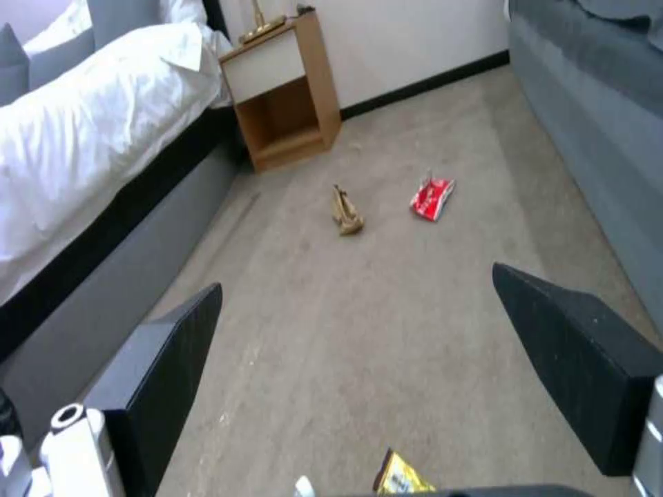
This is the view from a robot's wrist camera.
Nearer to camera: the spot at (265, 77), or the spot at (207, 269)?
The spot at (207, 269) is closest.
Would the spot at (610, 178) be farther from the viewpoint than the spot at (282, 276)? Return a boolean.
False
Quick one: depth of the spot at (309, 76)? No need to be exact.
Depth: 147 cm.
Which one is more in the foreground, the spot at (659, 170) or the spot at (286, 310)?
The spot at (659, 170), by the look of it.
Length of the straight line joining the spot at (610, 178) and the spot at (282, 276)? No need to be exact.
Around 74 cm, point to point.
I'm wondering how far the spot at (265, 77) is from the spot at (659, 170). No need to be exact.
My estimate is 137 cm.
